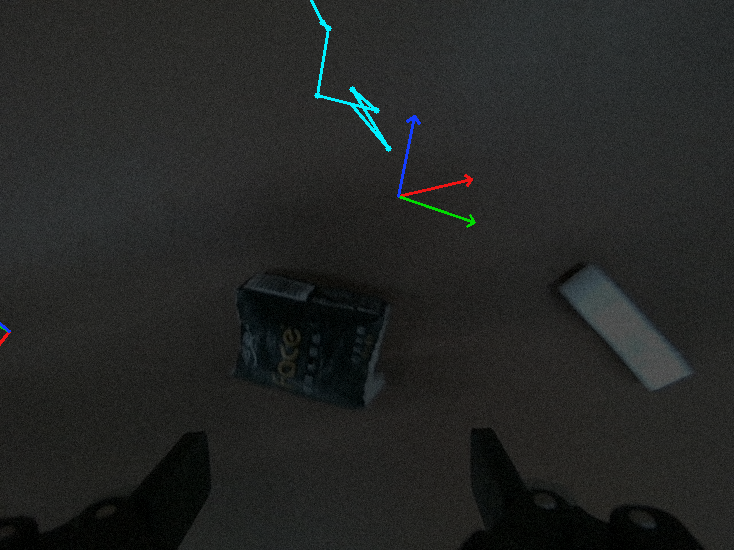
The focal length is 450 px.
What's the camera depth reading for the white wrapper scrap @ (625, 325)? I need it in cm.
19.7
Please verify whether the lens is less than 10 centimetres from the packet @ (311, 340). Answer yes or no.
no
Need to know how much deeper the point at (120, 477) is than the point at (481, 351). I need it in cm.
6.3
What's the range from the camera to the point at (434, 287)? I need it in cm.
22.4
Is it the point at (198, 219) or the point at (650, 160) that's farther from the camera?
point at (198, 219)
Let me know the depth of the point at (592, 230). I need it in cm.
20.5
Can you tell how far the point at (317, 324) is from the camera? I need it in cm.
20.7
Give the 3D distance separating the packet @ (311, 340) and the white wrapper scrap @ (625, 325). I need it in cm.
14.3
